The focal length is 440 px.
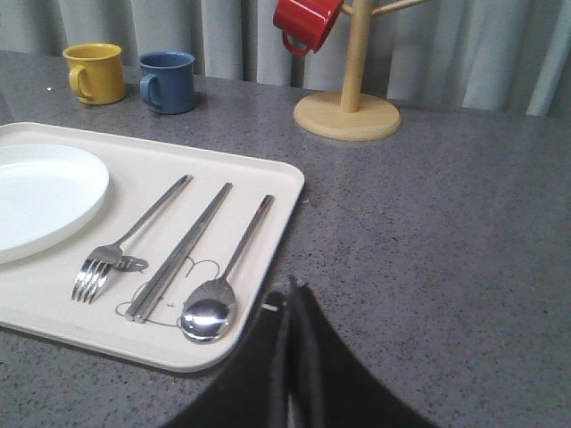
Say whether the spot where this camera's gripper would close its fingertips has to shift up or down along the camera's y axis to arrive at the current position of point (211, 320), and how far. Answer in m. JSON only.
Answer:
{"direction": "down", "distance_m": 0.049}

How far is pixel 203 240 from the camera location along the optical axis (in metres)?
0.387

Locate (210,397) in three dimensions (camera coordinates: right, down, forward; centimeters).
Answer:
(-1.1, 3.0, 6.9)

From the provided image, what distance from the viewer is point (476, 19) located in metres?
0.610

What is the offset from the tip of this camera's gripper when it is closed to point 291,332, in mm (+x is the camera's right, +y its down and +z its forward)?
(-1, -5, -26)

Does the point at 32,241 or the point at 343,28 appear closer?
the point at 32,241

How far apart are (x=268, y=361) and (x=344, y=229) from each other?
33.3 centimetres

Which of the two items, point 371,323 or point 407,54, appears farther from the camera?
point 407,54

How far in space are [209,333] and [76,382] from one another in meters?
0.084

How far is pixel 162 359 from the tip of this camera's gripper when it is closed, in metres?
0.186

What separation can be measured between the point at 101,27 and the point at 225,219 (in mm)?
548

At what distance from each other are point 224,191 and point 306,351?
0.372m

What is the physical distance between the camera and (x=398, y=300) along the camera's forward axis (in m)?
0.336

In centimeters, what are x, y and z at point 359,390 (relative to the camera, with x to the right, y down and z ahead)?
(1.2, 2.9, 7.0)

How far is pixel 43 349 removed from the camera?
11.46 inches

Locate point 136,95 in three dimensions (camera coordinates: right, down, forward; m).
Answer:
(-0.218, -0.160, 0.656)

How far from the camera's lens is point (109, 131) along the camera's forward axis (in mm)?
554

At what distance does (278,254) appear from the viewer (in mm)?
376

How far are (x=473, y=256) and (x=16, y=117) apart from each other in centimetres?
56.8

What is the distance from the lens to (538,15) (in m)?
0.592

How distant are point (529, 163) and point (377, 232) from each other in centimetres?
25.1

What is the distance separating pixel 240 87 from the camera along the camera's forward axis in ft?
2.305

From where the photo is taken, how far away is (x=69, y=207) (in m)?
0.411

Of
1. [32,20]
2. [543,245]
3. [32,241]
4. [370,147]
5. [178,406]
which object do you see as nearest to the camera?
[178,406]

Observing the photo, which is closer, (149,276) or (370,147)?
(149,276)

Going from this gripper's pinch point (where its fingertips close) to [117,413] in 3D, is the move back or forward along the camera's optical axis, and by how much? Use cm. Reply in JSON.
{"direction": "forward", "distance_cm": 14.0}

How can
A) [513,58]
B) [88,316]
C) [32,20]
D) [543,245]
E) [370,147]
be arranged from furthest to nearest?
[32,20], [513,58], [370,147], [543,245], [88,316]
